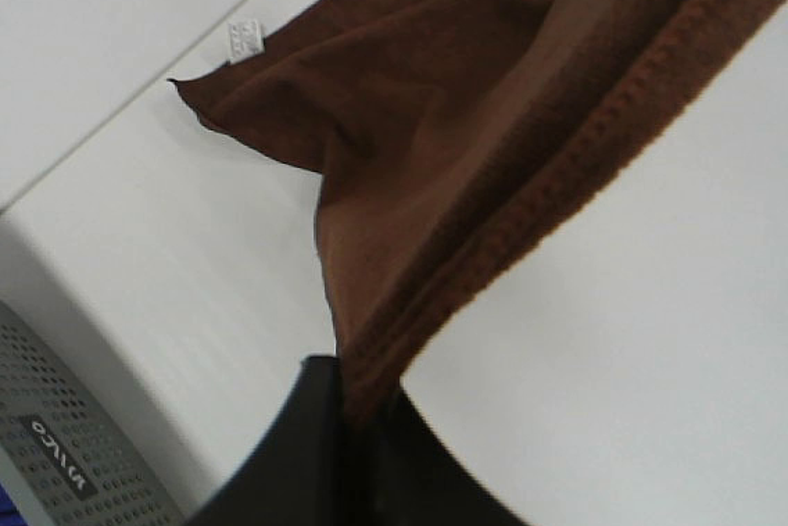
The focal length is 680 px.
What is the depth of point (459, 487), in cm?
7.8
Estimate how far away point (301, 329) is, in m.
0.47
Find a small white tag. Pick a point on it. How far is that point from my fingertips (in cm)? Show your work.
Where the fingertips would meet: at (341, 406), depth ≈ 12.1 cm
Small white tag: at (243, 38), depth ≈ 51.0 cm
Ahead = object depth - fingertip depth = 51.0 - 12.1 = 38.9 cm
Right of the fingertips ≈ -7.3 cm
Down from the fingertips ≈ -17.2 cm
Straight-line distance = √(ahead² + right² + down²) = √(38.9² + (-7.3)² + (-17.2)²) = 43.2 cm
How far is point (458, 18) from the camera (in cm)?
47.0
